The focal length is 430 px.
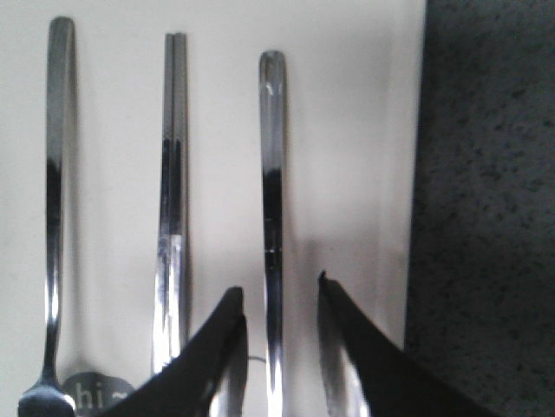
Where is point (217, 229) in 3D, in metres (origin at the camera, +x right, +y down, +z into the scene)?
(-0.022, 0.012, 0.163)

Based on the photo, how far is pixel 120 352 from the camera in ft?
0.551

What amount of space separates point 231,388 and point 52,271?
11.6 cm

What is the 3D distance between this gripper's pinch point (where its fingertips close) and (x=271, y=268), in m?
0.043

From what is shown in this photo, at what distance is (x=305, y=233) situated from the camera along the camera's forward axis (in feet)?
0.516

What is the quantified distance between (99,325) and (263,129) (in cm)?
10.0

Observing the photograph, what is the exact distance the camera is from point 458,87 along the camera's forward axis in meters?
0.151

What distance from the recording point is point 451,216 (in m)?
0.151

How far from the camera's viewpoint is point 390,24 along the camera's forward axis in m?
0.151

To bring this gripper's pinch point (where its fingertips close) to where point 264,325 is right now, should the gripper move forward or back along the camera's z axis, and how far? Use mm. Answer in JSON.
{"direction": "forward", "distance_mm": 43}

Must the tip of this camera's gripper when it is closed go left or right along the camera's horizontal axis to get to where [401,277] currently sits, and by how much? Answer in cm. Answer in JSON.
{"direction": "right", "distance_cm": 4.2}

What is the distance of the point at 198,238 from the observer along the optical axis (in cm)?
16.4

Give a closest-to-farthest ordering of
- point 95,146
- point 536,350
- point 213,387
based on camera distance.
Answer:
point 213,387
point 536,350
point 95,146

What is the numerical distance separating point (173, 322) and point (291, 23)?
121 millimetres

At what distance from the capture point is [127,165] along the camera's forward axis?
168 millimetres

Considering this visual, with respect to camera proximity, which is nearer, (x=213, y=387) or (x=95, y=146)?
(x=213, y=387)

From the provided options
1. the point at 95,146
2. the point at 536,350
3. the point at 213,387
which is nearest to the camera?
the point at 213,387

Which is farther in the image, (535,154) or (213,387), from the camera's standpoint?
(535,154)

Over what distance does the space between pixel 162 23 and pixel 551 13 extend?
0.456ft

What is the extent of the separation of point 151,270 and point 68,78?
3.28 inches

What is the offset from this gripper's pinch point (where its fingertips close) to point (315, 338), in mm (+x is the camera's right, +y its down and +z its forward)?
(12, 19, 40)

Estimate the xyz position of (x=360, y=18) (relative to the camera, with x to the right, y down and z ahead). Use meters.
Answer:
(0.031, -0.064, 0.154)

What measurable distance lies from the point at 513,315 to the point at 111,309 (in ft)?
0.483

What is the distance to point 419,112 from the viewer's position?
15.3 centimetres

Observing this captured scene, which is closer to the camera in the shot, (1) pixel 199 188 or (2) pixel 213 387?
(2) pixel 213 387

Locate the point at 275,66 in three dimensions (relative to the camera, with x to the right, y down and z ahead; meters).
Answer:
(0.000, -0.049, 0.158)

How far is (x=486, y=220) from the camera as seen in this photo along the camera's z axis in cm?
14.9
